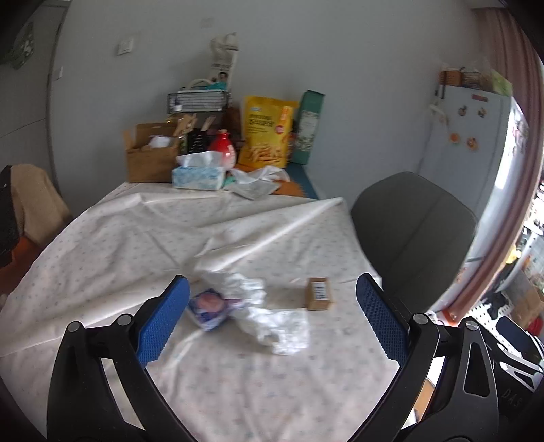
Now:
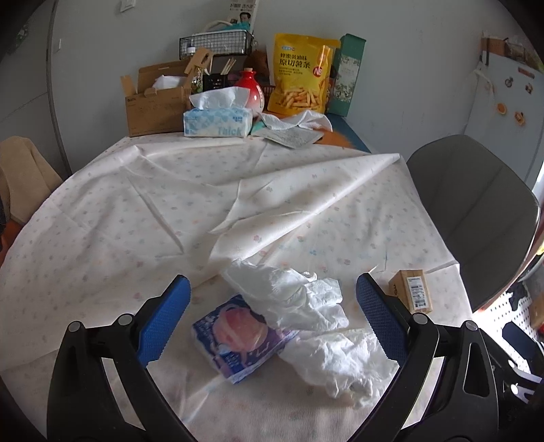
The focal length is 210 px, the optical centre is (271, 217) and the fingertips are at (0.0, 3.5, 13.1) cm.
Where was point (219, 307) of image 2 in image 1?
[199, 293]
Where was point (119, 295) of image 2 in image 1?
[141, 288]
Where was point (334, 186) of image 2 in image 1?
[275, 228]
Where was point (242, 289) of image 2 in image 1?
[211, 282]
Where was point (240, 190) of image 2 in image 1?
[213, 231]
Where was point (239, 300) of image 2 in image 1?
[210, 290]
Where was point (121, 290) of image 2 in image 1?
[142, 286]
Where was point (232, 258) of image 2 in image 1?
[207, 270]
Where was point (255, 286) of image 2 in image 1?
[218, 280]
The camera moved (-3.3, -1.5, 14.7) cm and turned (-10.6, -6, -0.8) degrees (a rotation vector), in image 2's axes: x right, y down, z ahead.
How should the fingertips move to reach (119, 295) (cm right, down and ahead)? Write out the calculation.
Same point in image 1: (141, 288)
Lens distortion: noticeable, but triangulation still works here
Without the rotation = (141, 288) rotated by (10.6, 6, 0.8) degrees = (174, 243)
Parallax in x = 174 - 119 = 55 px
Pixels from centre = 174 - 271 = -97 px
Depth = (focal length · move right - pixels from centre · move ahead) / parallax = (210 · (-3.3) - (-97) · 14.7) / 55 = (-693 - (-1425.9)) / 55 = 732.9 / 55 = 13.3 cm
Right of the camera ≈ -12.8 cm
Down from the camera ≈ 6.6 cm
From the fingertips = (right, down, depth) - fingertips = (-12.8, 6.6, 13.3) - (0.0, 3.5, 13.1) = (-12.8, 3.1, 0.2) cm
Between the fingers? no
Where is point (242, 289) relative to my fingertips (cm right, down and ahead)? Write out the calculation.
Same point in image 1: (211, 282)
Lens distortion: small
Without the rotation = (211, 282) rotated by (10.6, 6, 0.8) degrees = (235, 240)
Parallax in y = 240 - 289 = -49 px
Pixels from centre = 240 - 217 = 23 px
Depth = (focal length · move down - pixels from centre · move ahead) / parallax = (210 · (-1.5) - 23 · 14.7) / (-49) = (-315 - 338.1) / (-49) = -653.1 / (-49) = 13.3 cm
Right of the camera ≈ -2.0 cm
Down from the camera ≈ 4.8 cm
From the fingertips = (right, down, depth) - fingertips = (-2.0, 4.8, 13.3) - (0.0, 3.5, 13.1) = (-2.0, 1.3, 0.2) cm
Between the fingers? maybe
